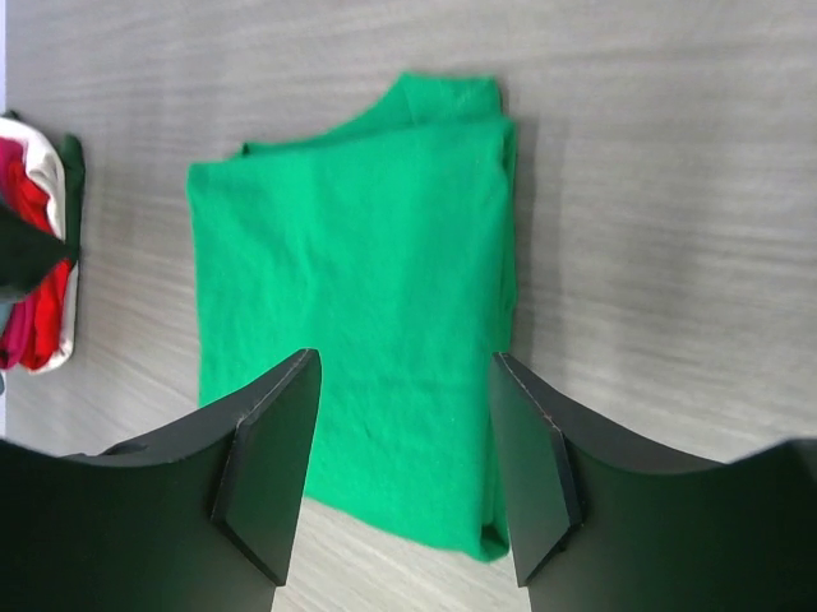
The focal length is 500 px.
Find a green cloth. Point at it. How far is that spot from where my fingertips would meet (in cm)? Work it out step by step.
Where the fingertips would meet: pixel (401, 365), depth ≈ 14.9 cm
Green cloth: pixel (355, 242), depth ≈ 25.0 cm
Forward = object depth − fingertip depth = 25.0 − 14.9 = 10.1 cm
Right of the fingertips ≈ -2.5 cm
Down from the fingertips ≈ -4.9 cm
Distance = √(forward² + right² + down²) = √(10.1² + (-2.5)² + (-4.9)²) = 11.5 cm
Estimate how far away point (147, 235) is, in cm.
41.5
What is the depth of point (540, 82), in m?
0.22
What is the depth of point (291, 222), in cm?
27.6
